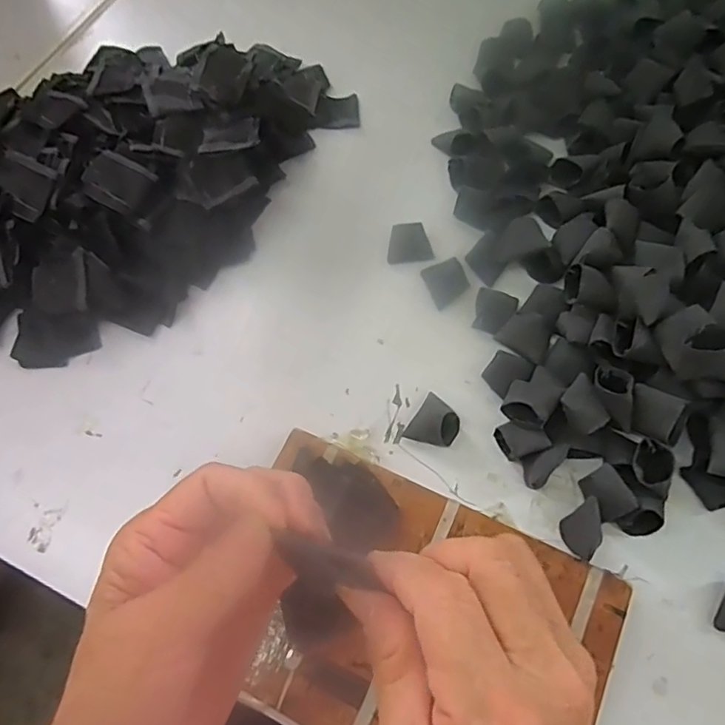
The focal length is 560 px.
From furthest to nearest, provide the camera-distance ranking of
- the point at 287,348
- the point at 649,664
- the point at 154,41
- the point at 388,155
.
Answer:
the point at 154,41
the point at 388,155
the point at 287,348
the point at 649,664

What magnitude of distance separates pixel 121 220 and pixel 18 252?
3.65 inches

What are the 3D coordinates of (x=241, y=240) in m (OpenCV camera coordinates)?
(-0.114, -0.116, 0.534)

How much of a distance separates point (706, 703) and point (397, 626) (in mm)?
321

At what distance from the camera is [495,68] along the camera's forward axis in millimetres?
627

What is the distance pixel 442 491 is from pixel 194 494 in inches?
10.50

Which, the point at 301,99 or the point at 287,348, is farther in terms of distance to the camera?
the point at 301,99

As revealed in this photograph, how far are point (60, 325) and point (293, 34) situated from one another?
461 millimetres

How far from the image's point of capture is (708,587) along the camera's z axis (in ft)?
1.318

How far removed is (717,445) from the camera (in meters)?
0.396

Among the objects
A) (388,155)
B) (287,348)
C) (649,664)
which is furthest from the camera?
(388,155)

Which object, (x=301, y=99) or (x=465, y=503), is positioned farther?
(x=301, y=99)

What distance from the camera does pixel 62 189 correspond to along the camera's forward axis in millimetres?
495

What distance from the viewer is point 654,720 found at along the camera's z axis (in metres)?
0.377

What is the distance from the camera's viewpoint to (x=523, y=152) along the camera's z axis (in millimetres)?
550

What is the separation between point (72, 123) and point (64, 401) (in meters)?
0.256

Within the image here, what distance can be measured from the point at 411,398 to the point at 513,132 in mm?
287

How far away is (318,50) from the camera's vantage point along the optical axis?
2.215 feet

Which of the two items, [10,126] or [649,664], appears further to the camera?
[10,126]

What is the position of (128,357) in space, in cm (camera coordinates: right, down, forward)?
(-20.8, -0.4, 50.1)

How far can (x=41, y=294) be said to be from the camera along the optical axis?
49.9 centimetres

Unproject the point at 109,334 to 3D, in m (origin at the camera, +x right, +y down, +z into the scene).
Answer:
(-0.228, -0.025, 0.507)

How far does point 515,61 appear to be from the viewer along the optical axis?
625 millimetres
